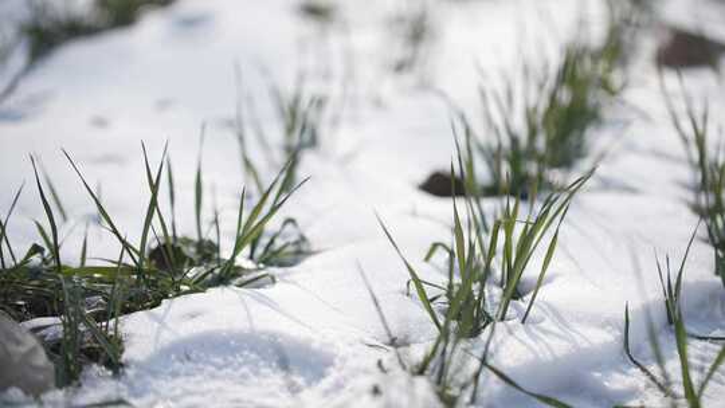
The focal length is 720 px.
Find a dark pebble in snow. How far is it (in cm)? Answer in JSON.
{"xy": [443, 185], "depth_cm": 65.5}
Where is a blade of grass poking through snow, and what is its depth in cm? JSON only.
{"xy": [532, 238], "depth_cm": 43.7}
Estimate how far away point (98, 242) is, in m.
0.539
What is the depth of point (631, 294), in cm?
47.7
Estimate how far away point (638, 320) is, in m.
0.457
